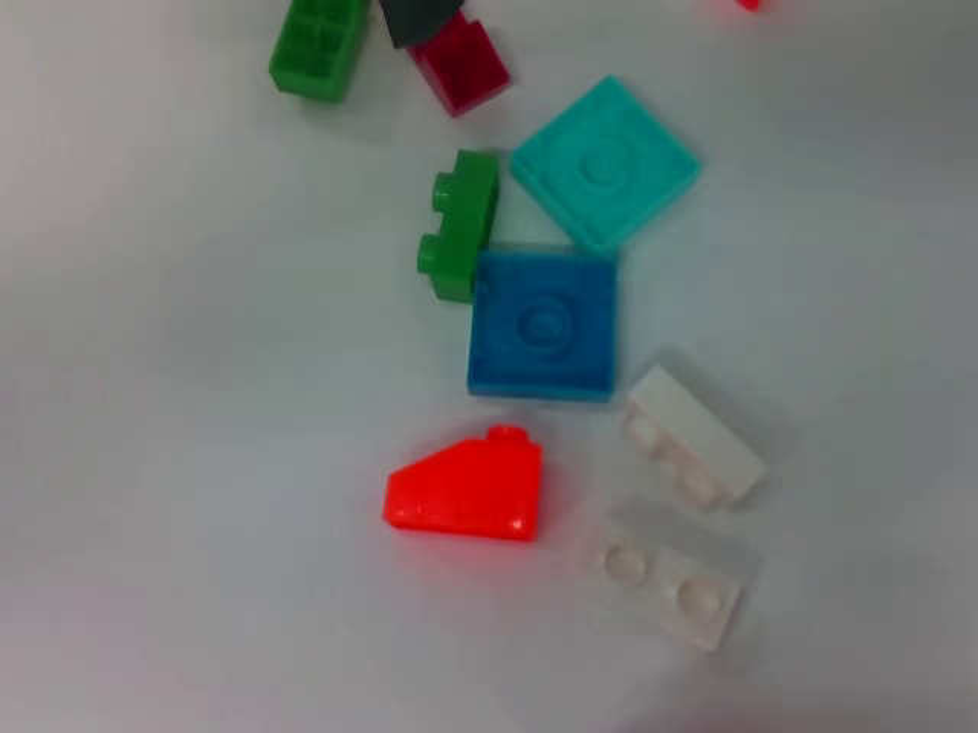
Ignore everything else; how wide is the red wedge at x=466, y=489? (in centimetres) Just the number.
2.0
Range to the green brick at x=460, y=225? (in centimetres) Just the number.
20.9
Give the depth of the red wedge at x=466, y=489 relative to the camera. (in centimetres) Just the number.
19.2
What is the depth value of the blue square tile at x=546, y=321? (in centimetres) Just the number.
20.7
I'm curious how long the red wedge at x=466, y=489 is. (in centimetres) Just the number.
3.1
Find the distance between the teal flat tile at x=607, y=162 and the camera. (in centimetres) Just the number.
21.9
